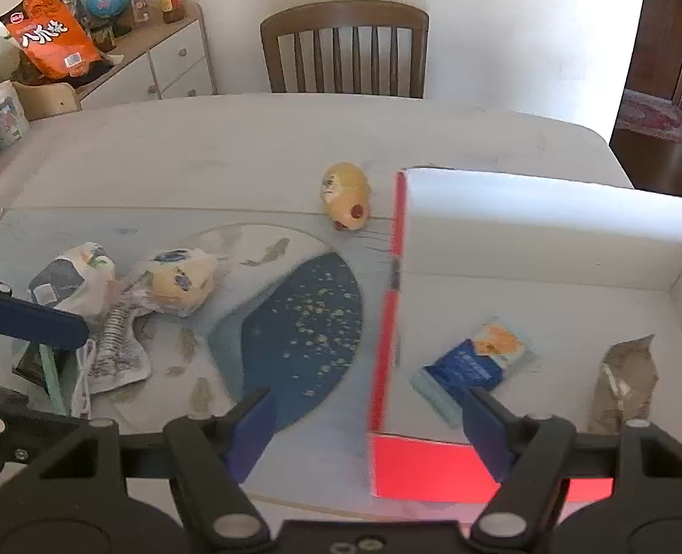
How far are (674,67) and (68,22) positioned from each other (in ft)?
10.631

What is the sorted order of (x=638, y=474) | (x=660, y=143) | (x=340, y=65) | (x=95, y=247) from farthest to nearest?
(x=660, y=143) → (x=340, y=65) → (x=95, y=247) → (x=638, y=474)

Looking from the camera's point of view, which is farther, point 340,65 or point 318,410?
point 340,65

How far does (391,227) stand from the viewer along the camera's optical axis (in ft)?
1.482

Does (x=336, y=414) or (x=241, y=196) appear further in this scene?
(x=241, y=196)

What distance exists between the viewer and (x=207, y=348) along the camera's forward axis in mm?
365

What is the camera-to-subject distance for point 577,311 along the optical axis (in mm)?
358

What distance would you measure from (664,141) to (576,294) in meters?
2.435

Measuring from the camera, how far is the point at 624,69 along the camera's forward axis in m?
1.031

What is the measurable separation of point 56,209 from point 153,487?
17.55 inches

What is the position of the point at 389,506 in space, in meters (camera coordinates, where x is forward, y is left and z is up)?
(0.266, -0.030, -0.150)

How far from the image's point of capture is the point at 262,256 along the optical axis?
0.436 metres

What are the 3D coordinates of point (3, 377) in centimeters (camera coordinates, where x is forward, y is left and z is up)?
(35.4, 34.5, -9.7)

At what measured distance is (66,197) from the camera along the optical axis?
560 millimetres

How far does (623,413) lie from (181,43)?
133.8cm

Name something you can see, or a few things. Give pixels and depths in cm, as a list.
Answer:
- brown packet (624,380): 24.8 cm
- red cardboard box (392,302): 24.6 cm
- blue packet (473,362): 31.6 cm

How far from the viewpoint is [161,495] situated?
27.6 centimetres

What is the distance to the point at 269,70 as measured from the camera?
3.828 ft
